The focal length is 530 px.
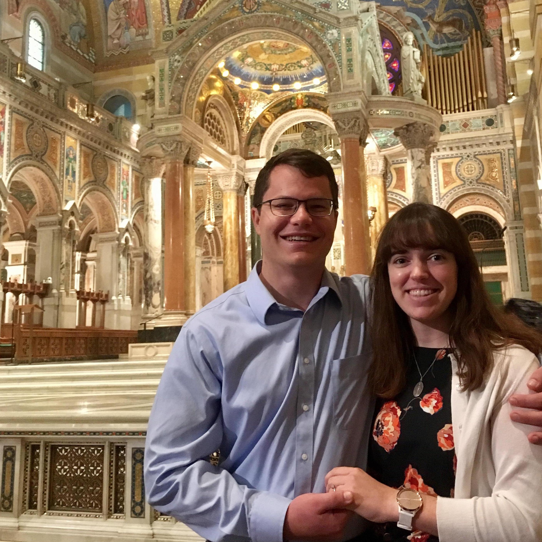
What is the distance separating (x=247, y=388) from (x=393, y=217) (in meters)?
0.72

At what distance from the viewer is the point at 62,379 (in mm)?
7605

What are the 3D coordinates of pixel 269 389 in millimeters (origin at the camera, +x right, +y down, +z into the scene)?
(-4, 359, 1618)

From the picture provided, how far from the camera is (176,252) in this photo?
11867 mm

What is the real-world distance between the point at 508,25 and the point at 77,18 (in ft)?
52.2

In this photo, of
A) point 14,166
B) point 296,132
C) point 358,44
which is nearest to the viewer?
point 358,44

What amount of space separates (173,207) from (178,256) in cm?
117

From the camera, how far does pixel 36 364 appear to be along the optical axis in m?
9.71

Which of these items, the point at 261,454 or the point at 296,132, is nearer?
the point at 261,454

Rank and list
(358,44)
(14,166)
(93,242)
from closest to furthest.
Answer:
(358,44), (14,166), (93,242)

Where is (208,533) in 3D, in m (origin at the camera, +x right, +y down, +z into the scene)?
(-0.18, 0.76, 1.54)

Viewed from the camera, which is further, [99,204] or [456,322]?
[99,204]

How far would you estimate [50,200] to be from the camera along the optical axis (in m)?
17.5

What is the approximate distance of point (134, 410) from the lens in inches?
181

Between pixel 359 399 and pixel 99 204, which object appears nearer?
pixel 359 399

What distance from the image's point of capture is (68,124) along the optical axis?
17969mm

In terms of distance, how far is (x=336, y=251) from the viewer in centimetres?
1750

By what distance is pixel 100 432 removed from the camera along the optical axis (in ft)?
10.0

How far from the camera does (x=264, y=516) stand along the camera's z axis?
1.47 meters

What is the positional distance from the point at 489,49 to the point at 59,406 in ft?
70.9

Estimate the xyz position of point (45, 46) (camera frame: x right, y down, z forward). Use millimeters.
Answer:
(-8274, -8224, 19516)

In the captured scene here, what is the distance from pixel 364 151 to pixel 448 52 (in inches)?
428

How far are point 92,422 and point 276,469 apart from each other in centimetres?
185
